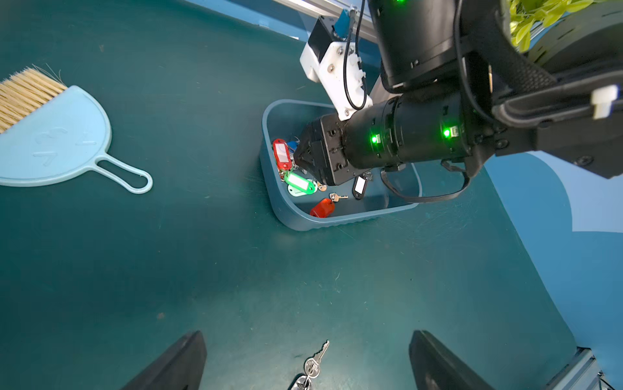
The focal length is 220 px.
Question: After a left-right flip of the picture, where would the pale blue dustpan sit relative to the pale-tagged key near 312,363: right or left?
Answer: Right

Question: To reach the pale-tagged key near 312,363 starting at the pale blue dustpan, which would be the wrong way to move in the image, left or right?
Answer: Left

